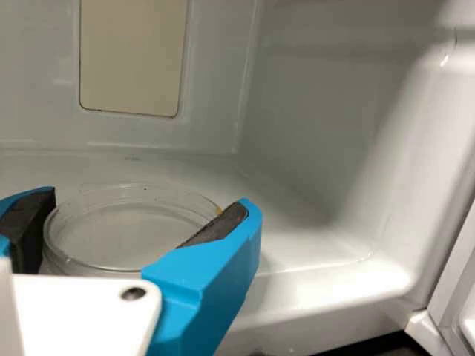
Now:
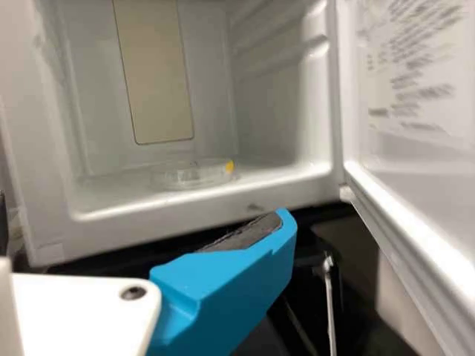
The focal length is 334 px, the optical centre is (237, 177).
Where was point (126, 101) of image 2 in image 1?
[79, 37]
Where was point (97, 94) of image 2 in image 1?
[30, 12]
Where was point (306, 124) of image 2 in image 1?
[380, 184]
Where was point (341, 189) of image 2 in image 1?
[412, 318]
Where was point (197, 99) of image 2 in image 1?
[196, 60]
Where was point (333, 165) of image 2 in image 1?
[417, 280]
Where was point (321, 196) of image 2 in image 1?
[380, 330]
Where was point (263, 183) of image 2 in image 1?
[295, 309]
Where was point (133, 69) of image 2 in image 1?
out of view
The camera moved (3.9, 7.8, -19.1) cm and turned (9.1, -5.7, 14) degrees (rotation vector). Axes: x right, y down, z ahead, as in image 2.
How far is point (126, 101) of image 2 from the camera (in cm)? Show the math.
Same point in image 1: (79, 37)
Lens distortion: small
With the camera's turn undone = (79, 37) rotated by (-9.1, 5.7, -14) degrees = (103, 134)
Disparity in y = 134 − 101 = 33 px
Pixels from centre = 134 − 177 = -43 px
Depth = (focal length × move down − pixels from centre × move ahead) ÷ disparity = (334 × 7.8 − (-43) × (-19.1)) ÷ 33 = (2605.2 − 821.3) ÷ 33 = 1783.9 ÷ 33 = 54.1 cm
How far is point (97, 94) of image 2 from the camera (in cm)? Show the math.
Same point in image 1: (30, 12)
Lens distortion: small
With the camera's turn undone = (30, 12) rotated by (-9.1, 5.7, -14) degrees = (58, 125)
Disparity in x = 58 − 97 = -39 px
Pixels from centre = 58 − 237 = -179 px
Depth = (focal length × move right − pixels from centre × move ahead) ÷ disparity = (334 × 3.9 − (-179) × (-19.1)) ÷ (-39) = (1302.6 − 3418.9) ÷ (-39) = -2116.3 ÷ (-39) = 54.3 cm
